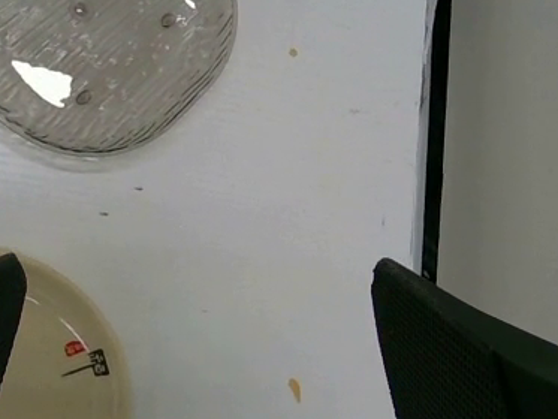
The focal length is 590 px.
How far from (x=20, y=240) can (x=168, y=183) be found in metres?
0.080

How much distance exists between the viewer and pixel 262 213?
1.085ft

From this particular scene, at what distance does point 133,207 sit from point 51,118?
0.060m

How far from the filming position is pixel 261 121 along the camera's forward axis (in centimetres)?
33.2

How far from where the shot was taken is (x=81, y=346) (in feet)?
0.903

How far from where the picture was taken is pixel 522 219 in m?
0.368

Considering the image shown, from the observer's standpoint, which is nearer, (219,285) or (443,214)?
(219,285)

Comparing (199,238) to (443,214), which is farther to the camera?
(443,214)

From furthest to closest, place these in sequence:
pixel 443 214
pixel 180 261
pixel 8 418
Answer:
1. pixel 443 214
2. pixel 180 261
3. pixel 8 418

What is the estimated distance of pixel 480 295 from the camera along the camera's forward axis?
1.277 ft

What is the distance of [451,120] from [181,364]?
0.252m

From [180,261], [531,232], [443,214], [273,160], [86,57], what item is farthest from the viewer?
[443,214]

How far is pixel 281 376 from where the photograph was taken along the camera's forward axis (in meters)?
0.332

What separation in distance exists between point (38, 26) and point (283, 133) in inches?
5.64

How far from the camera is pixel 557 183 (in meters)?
0.350

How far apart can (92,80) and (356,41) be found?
166 millimetres

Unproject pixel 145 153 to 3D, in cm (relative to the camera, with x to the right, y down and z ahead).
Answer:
(-7.0, -2.9, 30.1)

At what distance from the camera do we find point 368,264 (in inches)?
14.23

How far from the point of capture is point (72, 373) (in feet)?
0.900

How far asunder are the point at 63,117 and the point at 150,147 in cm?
4.7

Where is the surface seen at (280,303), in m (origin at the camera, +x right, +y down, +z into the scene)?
(0.000, 0.053, 0.333)

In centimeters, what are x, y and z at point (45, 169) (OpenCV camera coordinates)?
(-11.5, -1.9, 27.8)

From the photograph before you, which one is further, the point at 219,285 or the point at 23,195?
the point at 219,285
